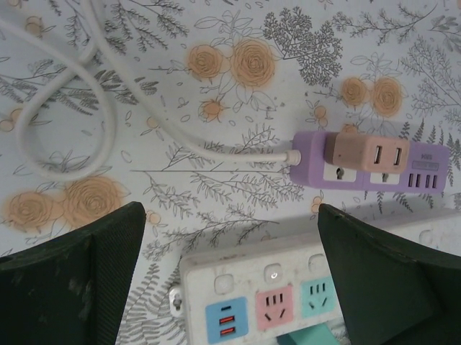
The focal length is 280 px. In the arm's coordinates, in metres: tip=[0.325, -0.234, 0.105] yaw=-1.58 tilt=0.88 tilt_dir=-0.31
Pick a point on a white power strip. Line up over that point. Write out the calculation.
White power strip: pixel (245, 262)
Spot straight below the gripper: (194, 191)
Error right in the picture ~ 0.035 m
Error up in the picture ~ -0.056 m
Picture right, in the arm's axes = (cos(yaw), sin(yaw)) = (cos(-1.58), sin(-1.58)) = (-0.009, -1.000)
Picture up, in the arm's axes = (-sin(yaw), cos(yaw)) = (1.000, -0.009)
Move = error right * picture right + error up * picture up = 0.035 * (-0.009, -1.000) + (-0.056) * (1.000, -0.009) = (-0.056, -0.034) m
Goal = tip + move = (0.325, -0.234) + (-0.056, -0.034) = (0.269, -0.268) m
Length of the move = sqrt((-0.056)**2 + (-0.034)**2) = 0.066 m
Already lined up (within 0.02 m)? 0.066 >= 0.02, so no
